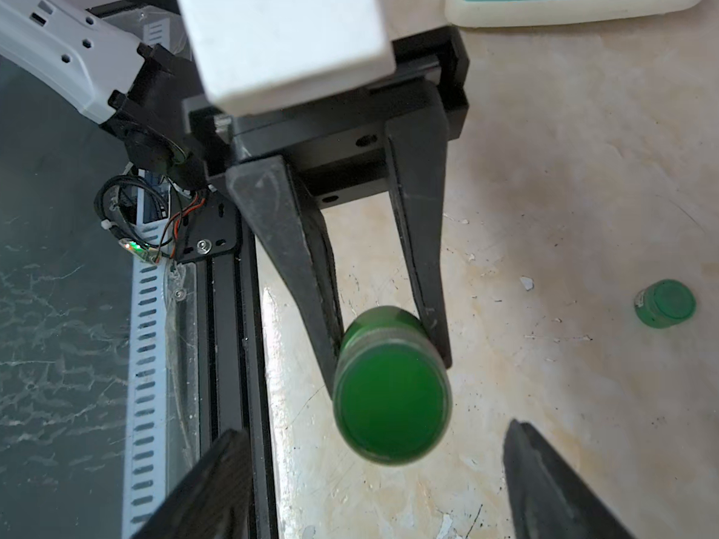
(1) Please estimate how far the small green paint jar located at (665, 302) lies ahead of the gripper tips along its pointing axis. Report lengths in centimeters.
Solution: approximately 21.2 centimeters
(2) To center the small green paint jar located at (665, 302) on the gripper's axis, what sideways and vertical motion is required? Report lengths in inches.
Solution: right 9.4 inches, down 4.8 inches
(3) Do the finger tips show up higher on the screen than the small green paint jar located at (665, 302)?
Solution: no
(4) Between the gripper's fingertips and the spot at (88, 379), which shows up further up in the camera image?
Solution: the spot at (88, 379)
